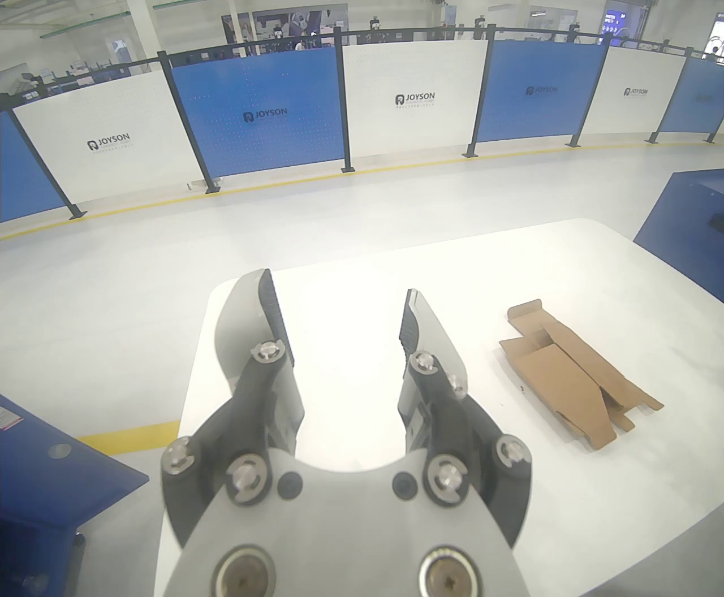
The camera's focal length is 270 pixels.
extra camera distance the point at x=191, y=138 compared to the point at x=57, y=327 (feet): 3
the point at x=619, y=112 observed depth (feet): 10
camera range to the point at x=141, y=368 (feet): 4
